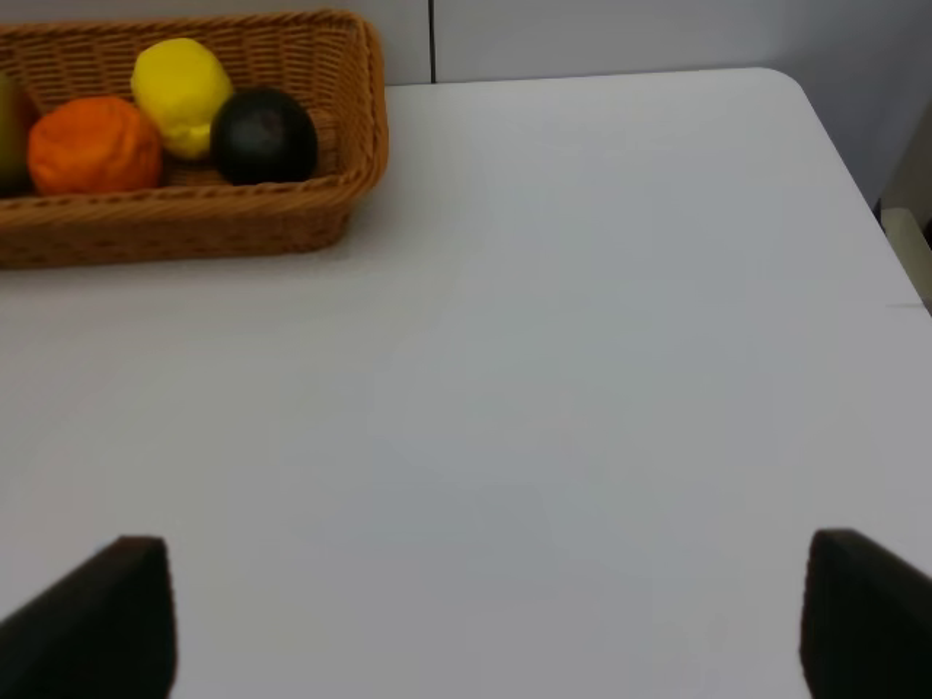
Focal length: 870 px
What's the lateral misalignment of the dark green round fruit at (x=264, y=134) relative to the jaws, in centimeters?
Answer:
11.9 cm left.
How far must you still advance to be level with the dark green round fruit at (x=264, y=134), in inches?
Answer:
Approximately 16.7 in.
